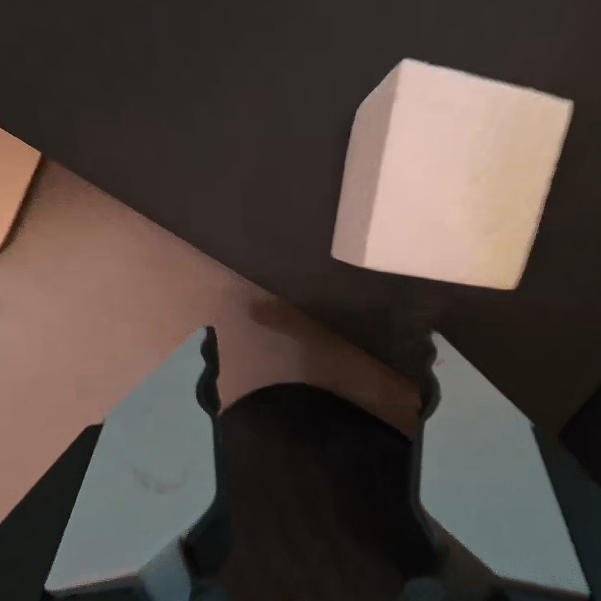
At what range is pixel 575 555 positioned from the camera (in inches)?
2.21

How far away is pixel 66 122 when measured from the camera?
13.9 cm

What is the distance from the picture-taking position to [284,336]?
0.18 meters

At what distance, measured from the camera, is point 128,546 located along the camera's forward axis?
61mm

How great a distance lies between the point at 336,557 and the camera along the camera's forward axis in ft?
0.63

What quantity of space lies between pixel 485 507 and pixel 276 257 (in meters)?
0.11

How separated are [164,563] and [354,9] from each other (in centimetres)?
16.2

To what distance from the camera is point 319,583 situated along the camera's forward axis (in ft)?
0.63

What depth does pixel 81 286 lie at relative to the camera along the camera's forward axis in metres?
0.17

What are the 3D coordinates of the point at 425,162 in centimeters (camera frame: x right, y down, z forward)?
(3.3, -3.4, 11.1)

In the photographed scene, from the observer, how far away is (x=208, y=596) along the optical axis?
53mm

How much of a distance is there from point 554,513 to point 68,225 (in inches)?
6.92

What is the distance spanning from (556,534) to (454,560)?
0.02m

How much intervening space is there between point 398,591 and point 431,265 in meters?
0.20

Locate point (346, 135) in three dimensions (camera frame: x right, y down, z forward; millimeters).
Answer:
(17, -54, 152)

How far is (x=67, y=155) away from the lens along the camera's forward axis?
0.461 feet

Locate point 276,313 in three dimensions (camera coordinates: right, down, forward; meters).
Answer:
(-0.010, 0.008, 0.181)
